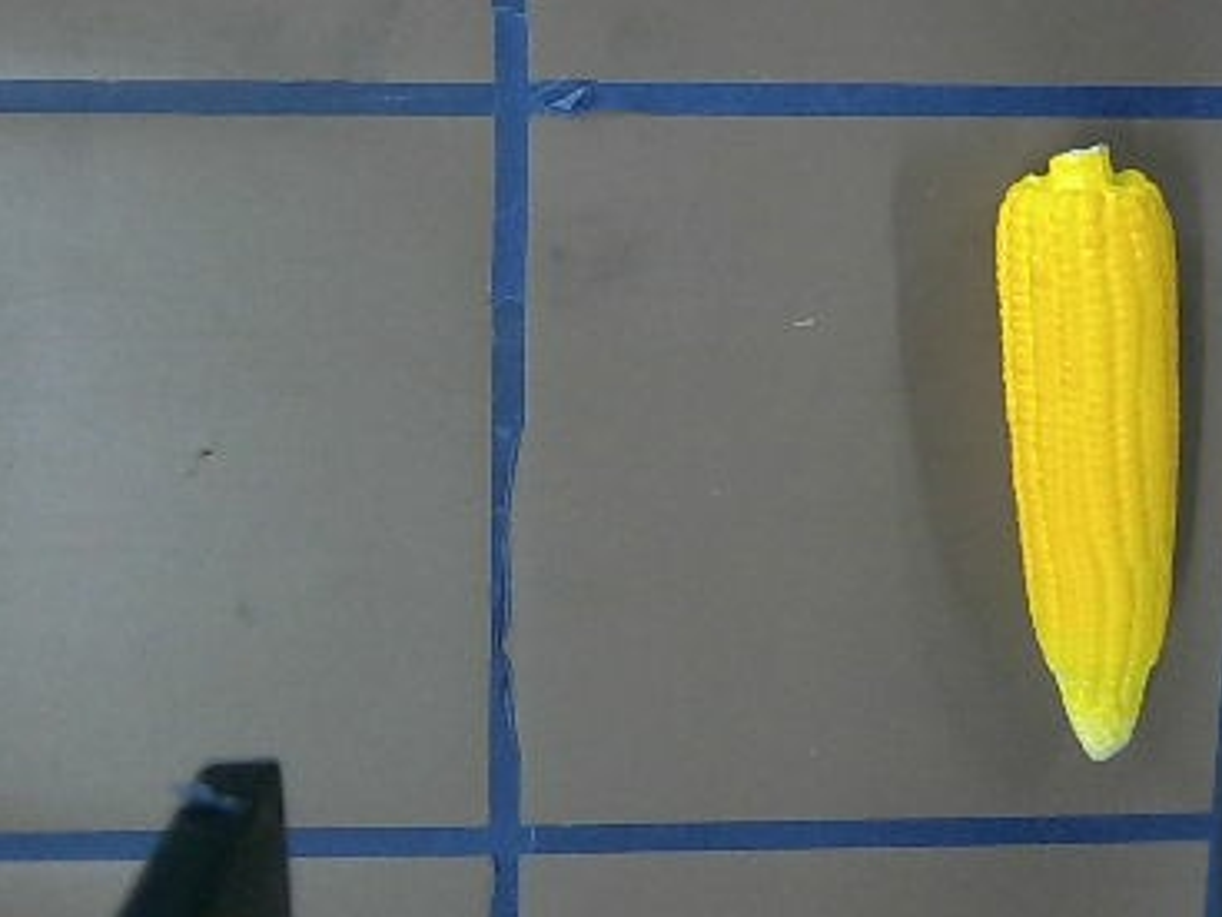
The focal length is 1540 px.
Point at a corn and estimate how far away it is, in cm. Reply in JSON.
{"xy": [1084, 247], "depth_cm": 43.1}
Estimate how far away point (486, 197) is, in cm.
46.2
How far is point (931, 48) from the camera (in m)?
0.46
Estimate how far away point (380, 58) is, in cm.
45.4
